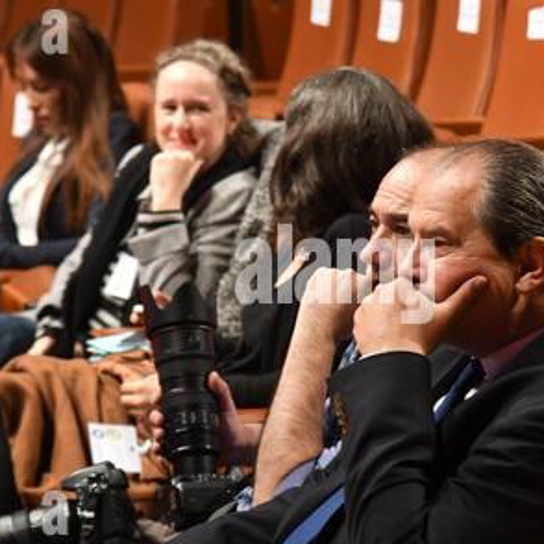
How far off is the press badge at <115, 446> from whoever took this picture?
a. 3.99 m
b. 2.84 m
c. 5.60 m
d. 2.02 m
a

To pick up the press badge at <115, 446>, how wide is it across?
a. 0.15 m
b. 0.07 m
b

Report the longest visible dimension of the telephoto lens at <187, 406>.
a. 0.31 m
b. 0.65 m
a

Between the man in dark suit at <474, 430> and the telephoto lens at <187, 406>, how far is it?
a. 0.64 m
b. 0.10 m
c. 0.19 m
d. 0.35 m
a

